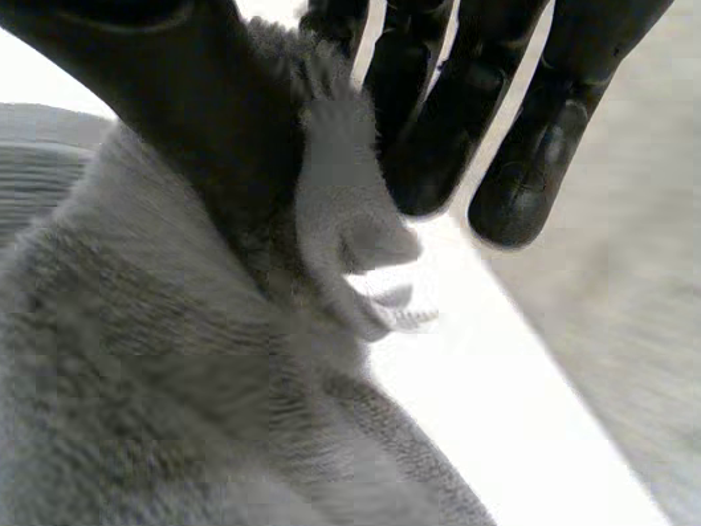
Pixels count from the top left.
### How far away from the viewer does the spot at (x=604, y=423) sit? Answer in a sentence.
The spot at (x=604, y=423) lies at roughly 531 mm from the camera.

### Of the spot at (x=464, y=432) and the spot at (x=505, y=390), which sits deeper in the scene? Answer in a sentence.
Seen from the camera, of the spot at (x=464, y=432) and the spot at (x=505, y=390) the further one is the spot at (x=505, y=390).

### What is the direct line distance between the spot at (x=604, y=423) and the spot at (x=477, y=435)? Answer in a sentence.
The spot at (x=604, y=423) and the spot at (x=477, y=435) sit about 258 mm from each other.

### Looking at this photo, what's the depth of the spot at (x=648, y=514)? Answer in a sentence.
The estimated depth of the spot at (x=648, y=514) from the camera is 472 mm.

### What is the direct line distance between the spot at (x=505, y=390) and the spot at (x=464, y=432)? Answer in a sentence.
Going straight from the spot at (x=505, y=390) to the spot at (x=464, y=432) covers 106 mm.

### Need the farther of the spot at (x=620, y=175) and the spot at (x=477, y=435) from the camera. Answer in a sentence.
Comparing the spot at (x=620, y=175) with the spot at (x=477, y=435), the object at greater depth is the spot at (x=620, y=175).

